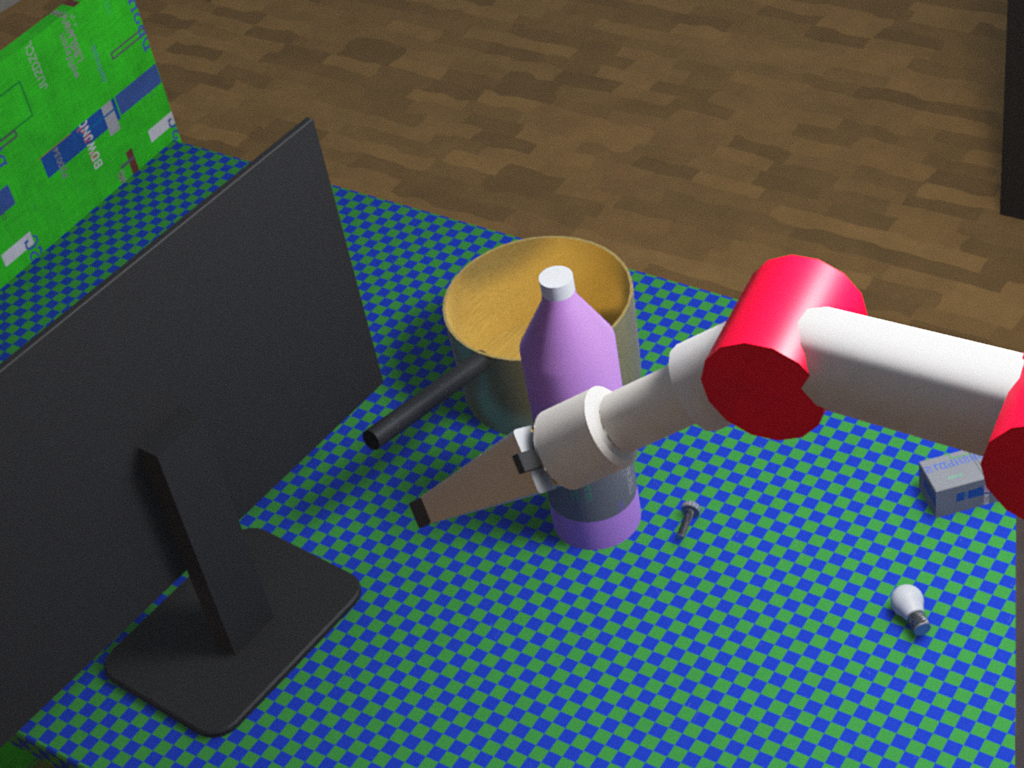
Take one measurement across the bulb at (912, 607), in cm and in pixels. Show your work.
True span ~ 4.7 cm
Endpoints: (896, 588), (930, 627)
Span in pixels = sqrt((930 - 896)**2 + (627 - 588)**2) = 52 px
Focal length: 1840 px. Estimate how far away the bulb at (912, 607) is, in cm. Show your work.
Distance from the camera = focal length * true span / span in pixels = 1840 * 4.7 / 52 = 166.3 cm
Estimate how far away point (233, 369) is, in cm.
165.3
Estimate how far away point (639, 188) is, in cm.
332.7
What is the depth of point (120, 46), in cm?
231.4
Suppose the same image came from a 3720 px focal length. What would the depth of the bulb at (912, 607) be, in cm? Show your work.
Distance from the camera = focal length * true span / span in pixels = 3720 * 4.7 / 52 = 336.2 cm
